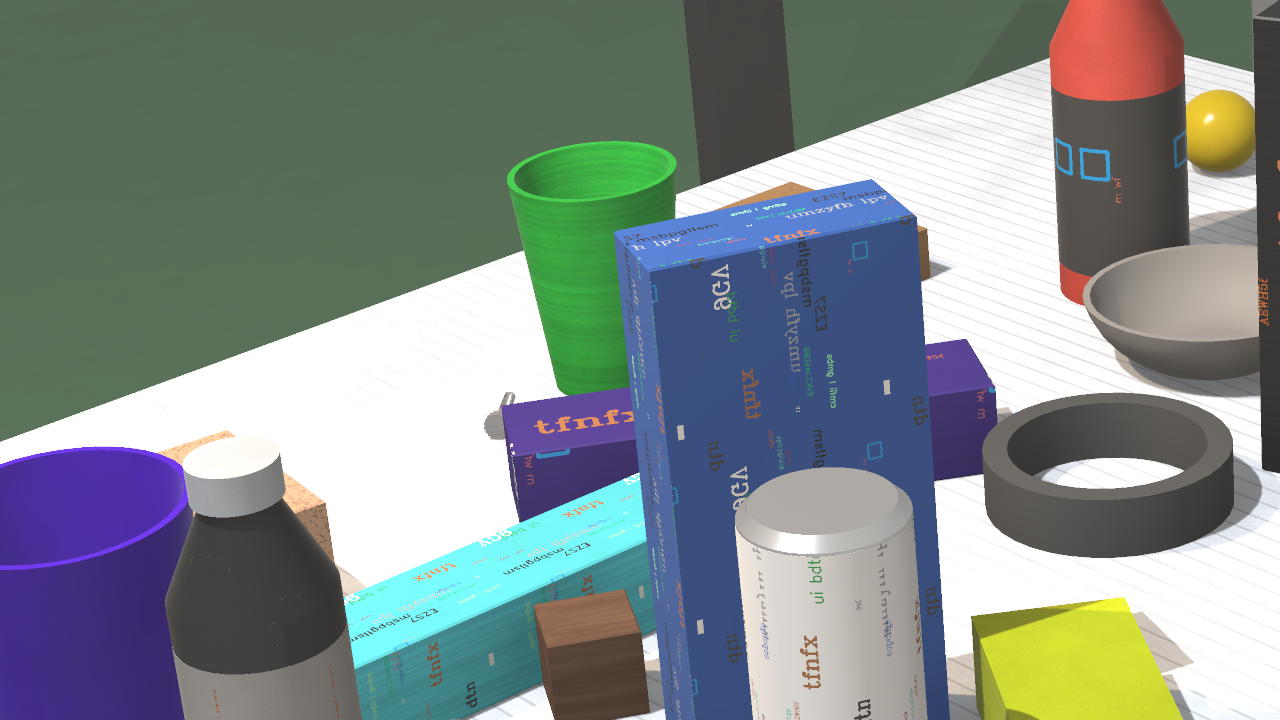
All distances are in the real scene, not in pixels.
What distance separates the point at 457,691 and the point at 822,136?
7.847 ft

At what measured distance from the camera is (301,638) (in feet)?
3.17

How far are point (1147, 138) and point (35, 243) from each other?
2210 mm

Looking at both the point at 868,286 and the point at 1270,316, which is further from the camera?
the point at 1270,316

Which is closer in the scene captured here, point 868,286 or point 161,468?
point 868,286

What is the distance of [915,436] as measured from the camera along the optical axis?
3.323 feet

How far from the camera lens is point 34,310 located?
3201mm

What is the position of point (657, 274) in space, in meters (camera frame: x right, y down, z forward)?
(0.005, -0.026, 0.965)

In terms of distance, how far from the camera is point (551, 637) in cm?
108.5

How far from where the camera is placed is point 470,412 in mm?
1346

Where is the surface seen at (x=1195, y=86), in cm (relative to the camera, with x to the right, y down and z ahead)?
(28.9, -14.2, 163.7)

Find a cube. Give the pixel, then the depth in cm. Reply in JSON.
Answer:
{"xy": [592, 657], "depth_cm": 108.4}

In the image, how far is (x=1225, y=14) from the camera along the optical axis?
12.146ft

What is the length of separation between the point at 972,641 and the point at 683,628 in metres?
0.15

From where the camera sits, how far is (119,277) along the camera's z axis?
3.26 m

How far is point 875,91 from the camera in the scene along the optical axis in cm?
357.0

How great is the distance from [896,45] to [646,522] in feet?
8.95

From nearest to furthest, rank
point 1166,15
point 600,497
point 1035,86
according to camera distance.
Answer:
point 600,497
point 1166,15
point 1035,86
